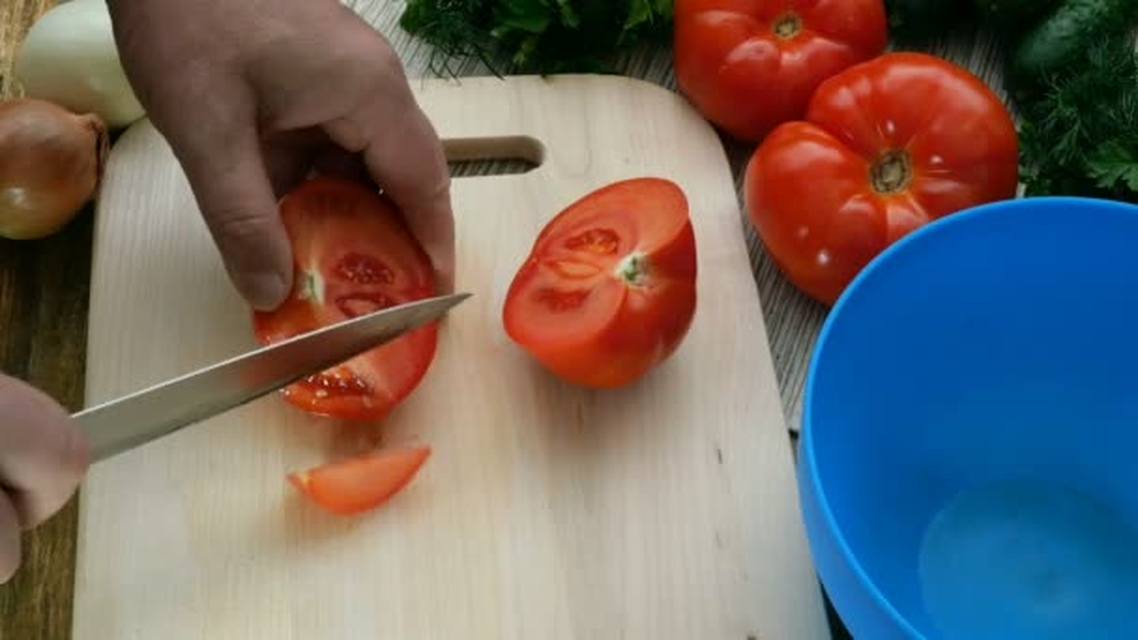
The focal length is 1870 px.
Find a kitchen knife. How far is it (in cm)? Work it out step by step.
Pixel: (246, 377)
Edges: (88, 436), (466, 294)
Size in the image = sqrt((466 - 88)**2 + (436 - 294)**2) = 404 px
Actual size ~ 12.6 cm
Depth = focal length * actual size / size in the image = 1870 * 12.6 / 404 = 58.3 cm
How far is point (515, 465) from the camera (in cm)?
63.3
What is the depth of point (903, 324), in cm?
60.9
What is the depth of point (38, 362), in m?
0.694
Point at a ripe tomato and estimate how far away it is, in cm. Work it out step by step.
Pixel: (876, 165)
Edges: (760, 236), (994, 94)
Size in the image = sqrt((994 - 760)**2 + (236 - 94)**2) = 274 px
Actual size ~ 9.7 cm
Depth = focal length * actual size / size in the image = 1870 * 9.7 / 274 = 66.2 cm
